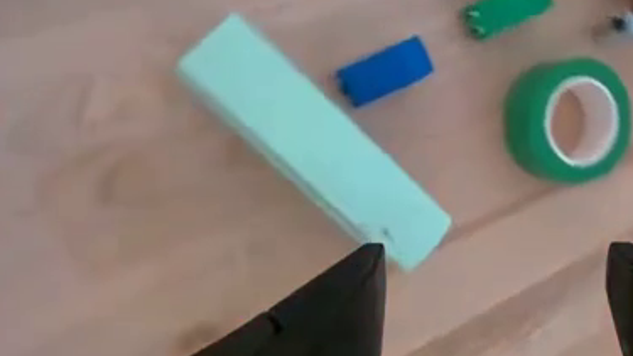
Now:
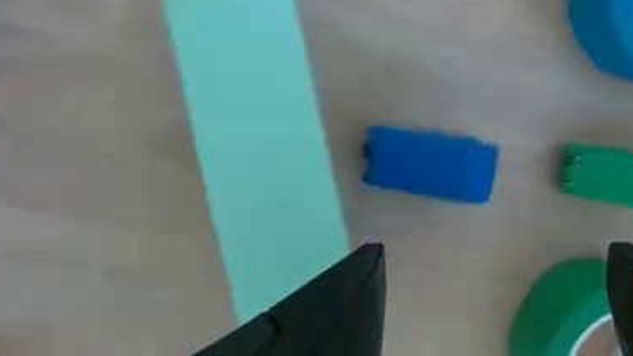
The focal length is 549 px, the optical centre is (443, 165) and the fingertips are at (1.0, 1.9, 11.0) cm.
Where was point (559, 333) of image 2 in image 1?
[530, 119]
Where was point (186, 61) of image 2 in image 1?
[217, 91]
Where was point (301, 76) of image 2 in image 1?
[285, 67]
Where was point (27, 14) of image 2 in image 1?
[106, 132]
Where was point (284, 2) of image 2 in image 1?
[246, 25]
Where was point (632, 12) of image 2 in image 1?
out of view
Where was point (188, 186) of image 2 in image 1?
[260, 177]
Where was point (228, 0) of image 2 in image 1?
[217, 43]
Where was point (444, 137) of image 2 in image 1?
[381, 52]
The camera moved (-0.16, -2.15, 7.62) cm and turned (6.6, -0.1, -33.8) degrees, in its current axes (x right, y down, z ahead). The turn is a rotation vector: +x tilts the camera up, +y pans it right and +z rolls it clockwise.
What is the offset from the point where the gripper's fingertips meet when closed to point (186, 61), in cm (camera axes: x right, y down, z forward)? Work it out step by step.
Same point in image 1: (217, 91)
Lens distortion: small
Without the rotation = (217, 91) rotated by (-6.6, 0.1, 33.8) degrees = (283, 41)
Disparity in x = 283 - 186 = 97 px
Pixels from centre = 283 - 443 = -160 px
Depth = (focal length × move right - pixels from centre × move ahead) / disparity = (549 × (-0.16) - (-160) × 7.62) / 97 = (-87.84 - (-1219.2)) / 97 = 1131.36 / 97 = 11.7 cm
Right of the camera = (x - centre x) × depth / focal length = (186 - 443) × 11.7 / 549 = -5.5 cm
Down from the camera = (y - centre y) × depth / focal length = (61 - 165) × 11.7 / 549 = -2.2 cm
From the fingertips = (right, down, depth) - fingertips = (-5.5, -2.2, 11.7) - (1.0, 1.9, 11.0) = (-6.5, -4.1, 0.7) cm
Between the fingers? no
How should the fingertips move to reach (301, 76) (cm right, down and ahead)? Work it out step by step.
Same point in image 1: (285, 67)
Lens distortion: small
Without the rotation = (285, 67) rotated by (-6.6, 0.1, 33.8) degrees = (351, 59)
Disparity in x = 351 - 301 = 50 px
Pixels from centre = 351 - 443 = -92 px
Depth = (focal length × move right - pixels from centre × move ahead) / disparity = (549 × (-0.16) - (-92) × 7.62) / 50 = (-87.84 - (-701.04)) / 50 = 613.2 / 50 = 12.3 cm
Right of the camera = (x - centre x) × depth / focal length = (301 - 443) × 12.3 / 549 = -3.2 cm
Down from the camera = (y - centre y) × depth / focal length = (76 - 165) × 12.3 / 549 = -2.0 cm
From the fingertips = (right, down, depth) - fingertips = (-3.2, -2.0, 12.3) - (1.0, 1.9, 11.0) = (-4.2, -3.9, 1.3) cm
Between the fingers? no
